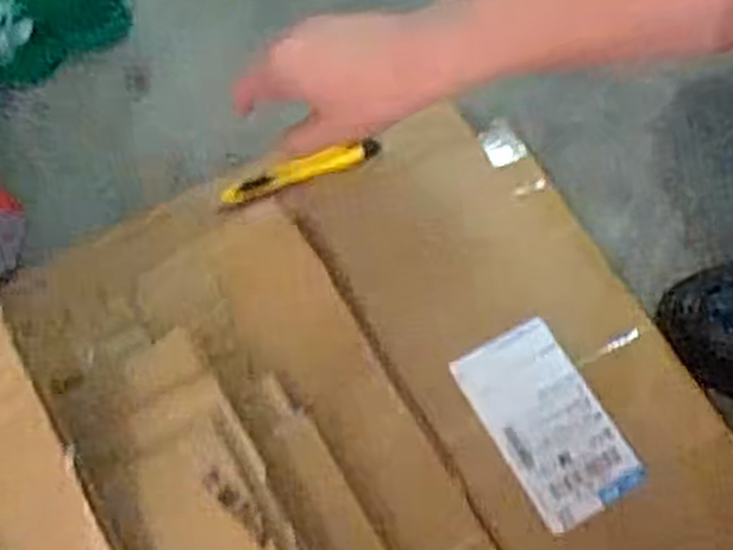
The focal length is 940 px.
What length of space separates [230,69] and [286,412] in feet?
1.16

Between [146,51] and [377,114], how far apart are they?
30.1cm

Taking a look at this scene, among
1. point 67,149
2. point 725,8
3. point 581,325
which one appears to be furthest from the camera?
point 67,149

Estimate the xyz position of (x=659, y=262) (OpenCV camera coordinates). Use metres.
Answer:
(0.226, -0.010, 0.715)

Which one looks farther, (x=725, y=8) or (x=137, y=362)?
(x=137, y=362)

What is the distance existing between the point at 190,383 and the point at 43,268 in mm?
242

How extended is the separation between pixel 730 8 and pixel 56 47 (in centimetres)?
51.7

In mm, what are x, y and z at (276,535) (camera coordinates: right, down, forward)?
(-47, 135, 490)

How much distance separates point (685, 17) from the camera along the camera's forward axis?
0.49 m

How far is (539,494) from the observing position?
592mm

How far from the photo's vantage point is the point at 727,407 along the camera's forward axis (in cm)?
65.1

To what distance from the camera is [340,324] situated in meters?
0.63

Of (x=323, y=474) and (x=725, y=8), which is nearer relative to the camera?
(x=725, y=8)

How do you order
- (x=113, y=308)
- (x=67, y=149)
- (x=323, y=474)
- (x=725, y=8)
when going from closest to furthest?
(x=725, y=8) < (x=323, y=474) < (x=113, y=308) < (x=67, y=149)

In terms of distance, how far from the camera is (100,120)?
2.589 ft

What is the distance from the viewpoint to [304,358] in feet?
2.04

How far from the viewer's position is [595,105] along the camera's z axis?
742 mm

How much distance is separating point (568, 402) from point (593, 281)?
12.9cm

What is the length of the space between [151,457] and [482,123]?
1.226ft

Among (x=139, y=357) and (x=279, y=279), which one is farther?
(x=279, y=279)

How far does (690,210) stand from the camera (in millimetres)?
726

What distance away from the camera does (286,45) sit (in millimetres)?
570

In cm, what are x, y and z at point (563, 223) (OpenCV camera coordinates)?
(15.3, -4.0, 72.5)
